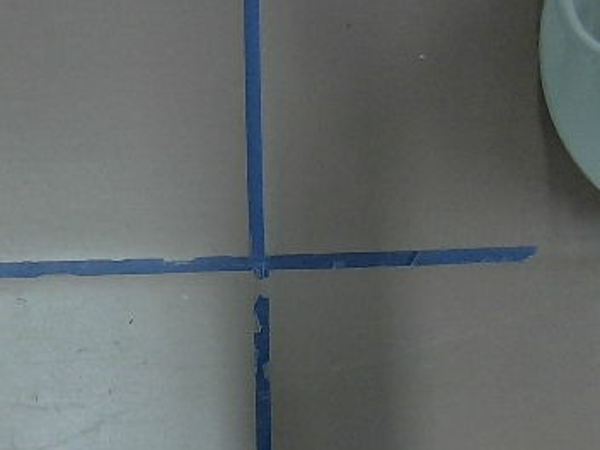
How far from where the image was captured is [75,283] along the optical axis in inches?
19.76

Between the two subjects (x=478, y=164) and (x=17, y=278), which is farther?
(x=478, y=164)

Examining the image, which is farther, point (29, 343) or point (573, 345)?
point (573, 345)

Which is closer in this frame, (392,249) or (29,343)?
(29,343)

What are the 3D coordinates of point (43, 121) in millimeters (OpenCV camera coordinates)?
(-165, -67, 498)

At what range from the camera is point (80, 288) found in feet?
1.648

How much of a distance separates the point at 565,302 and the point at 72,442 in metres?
0.342

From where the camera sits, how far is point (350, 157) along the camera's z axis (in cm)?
52.6

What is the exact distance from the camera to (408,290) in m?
0.535

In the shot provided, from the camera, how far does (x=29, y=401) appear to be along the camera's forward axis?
1.637 ft

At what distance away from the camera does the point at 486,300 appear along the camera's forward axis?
1.779ft

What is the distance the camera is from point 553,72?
499 mm

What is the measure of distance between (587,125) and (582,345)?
6.19 inches

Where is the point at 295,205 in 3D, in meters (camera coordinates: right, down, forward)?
(-0.003, -0.013, 0.522)

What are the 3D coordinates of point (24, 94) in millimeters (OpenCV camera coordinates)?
(-176, -84, 496)

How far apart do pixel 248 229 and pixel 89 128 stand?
122mm

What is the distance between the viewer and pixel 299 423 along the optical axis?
1.732ft

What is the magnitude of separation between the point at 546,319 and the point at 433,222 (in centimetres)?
10.2

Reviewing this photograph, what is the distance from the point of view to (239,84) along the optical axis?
0.515m

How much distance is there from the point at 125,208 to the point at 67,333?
3.55 inches

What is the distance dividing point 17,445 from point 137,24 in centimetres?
28.6
